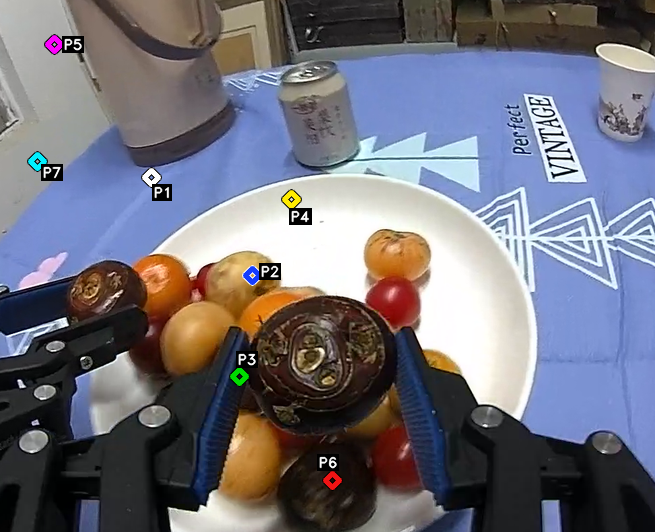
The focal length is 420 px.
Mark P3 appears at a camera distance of 10.7 cm.
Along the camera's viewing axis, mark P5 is 108.3 cm out.
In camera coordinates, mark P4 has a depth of 31.0 cm.
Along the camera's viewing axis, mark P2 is 23.5 cm out.
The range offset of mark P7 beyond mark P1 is 69.4 cm.
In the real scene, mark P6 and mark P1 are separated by 40.9 cm, point to point.
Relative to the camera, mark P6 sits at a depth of 15.9 cm.
